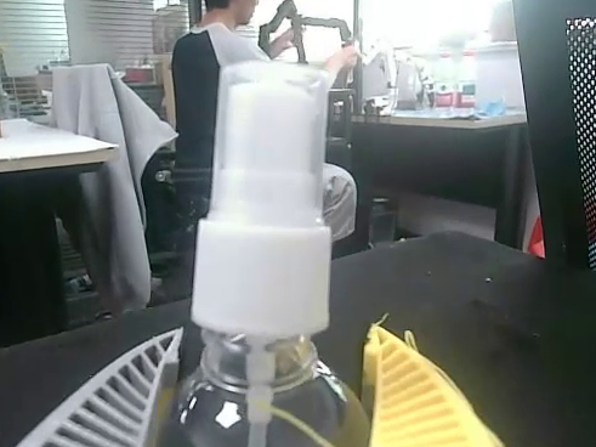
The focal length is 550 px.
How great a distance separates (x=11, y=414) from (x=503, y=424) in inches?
8.24

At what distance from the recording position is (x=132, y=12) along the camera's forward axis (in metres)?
2.334

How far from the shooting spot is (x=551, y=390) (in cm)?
25.6

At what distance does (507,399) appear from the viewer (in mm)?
250

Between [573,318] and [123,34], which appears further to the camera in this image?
[123,34]

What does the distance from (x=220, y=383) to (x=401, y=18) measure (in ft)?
7.949

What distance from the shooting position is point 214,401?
9.8 centimetres

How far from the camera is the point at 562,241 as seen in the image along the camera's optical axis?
448 millimetres

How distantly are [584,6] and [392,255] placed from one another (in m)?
0.194

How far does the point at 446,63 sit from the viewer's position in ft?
6.411

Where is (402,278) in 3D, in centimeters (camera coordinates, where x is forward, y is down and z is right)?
(37.0, 3.7, 6.9)

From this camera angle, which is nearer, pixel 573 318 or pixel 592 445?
pixel 592 445

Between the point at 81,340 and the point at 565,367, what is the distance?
246 mm

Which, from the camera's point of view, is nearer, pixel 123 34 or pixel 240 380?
pixel 240 380

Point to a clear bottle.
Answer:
(250,433)

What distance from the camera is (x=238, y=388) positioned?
0.097 meters

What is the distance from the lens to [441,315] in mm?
323

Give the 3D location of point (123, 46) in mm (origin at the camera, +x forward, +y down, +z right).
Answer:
(2323, -750, -742)
